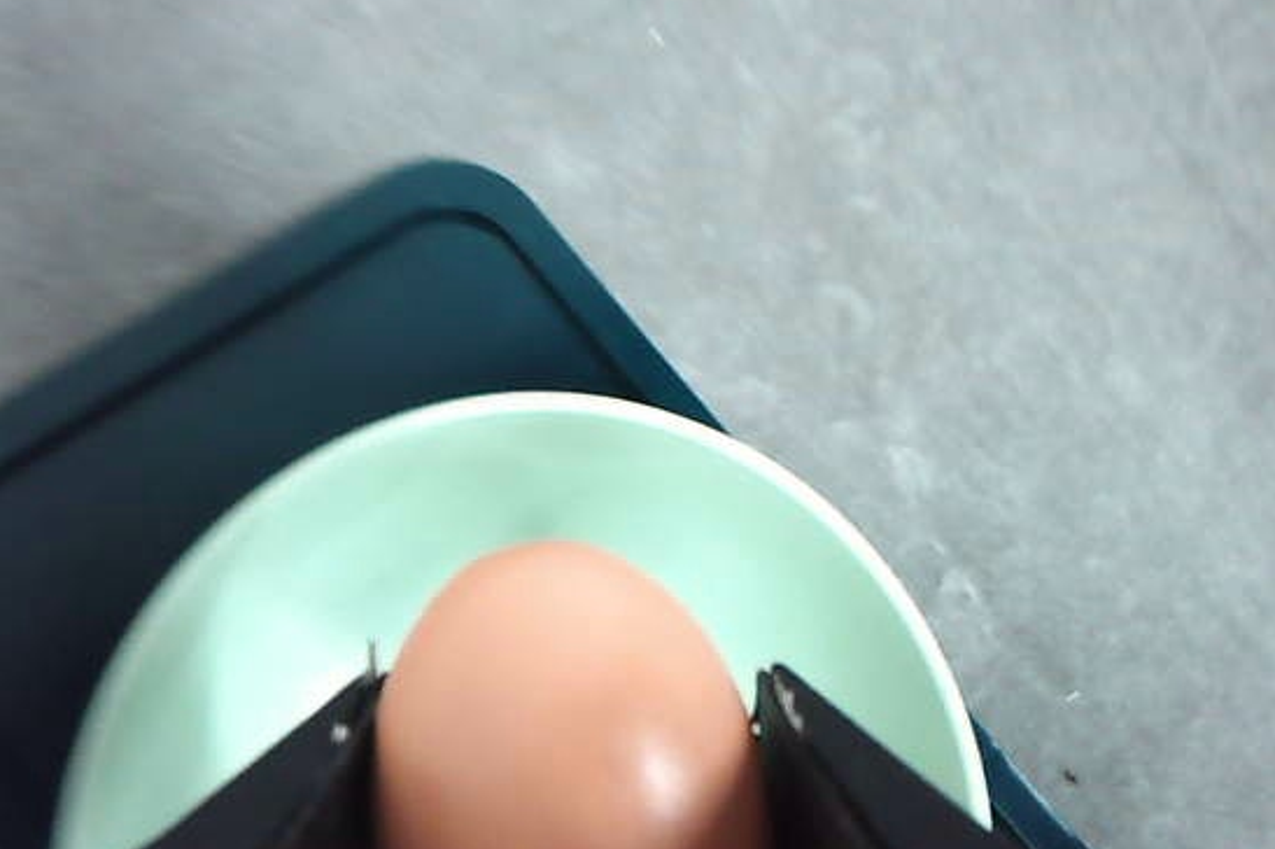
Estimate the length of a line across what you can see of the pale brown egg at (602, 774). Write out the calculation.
True size ~ 4.0 cm
Edge pixels: (376, 774), (758, 774)
Size in the image = 758 - 376 = 382 px
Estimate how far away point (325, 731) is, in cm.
10.9
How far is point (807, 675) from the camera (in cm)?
19.2
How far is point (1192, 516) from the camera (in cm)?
26.2
